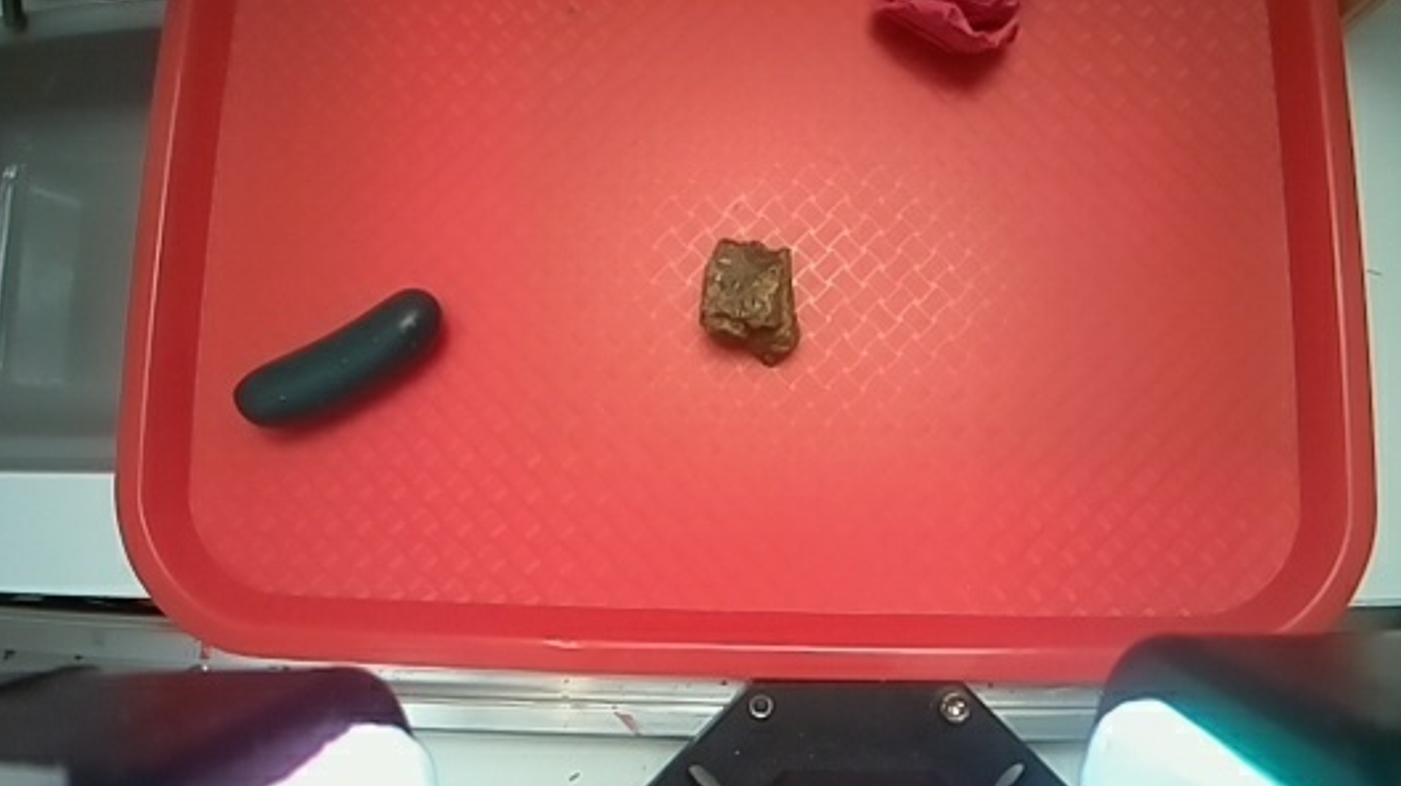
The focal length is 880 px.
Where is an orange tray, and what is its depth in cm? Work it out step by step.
Position in the image: (499, 56)
Edge pixels: (141, 228), (1357, 244)
Size in the image = √((1357 − 141)² + (244 − 228)²) = 1216 px
Actual size ≈ 42.3 cm
Depth = focal length × actual size ÷ size in the image = 880 × 42.3 ÷ 1216 = 30.6 cm
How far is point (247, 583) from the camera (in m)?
0.296
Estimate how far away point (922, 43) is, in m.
0.311
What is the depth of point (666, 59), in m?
0.312
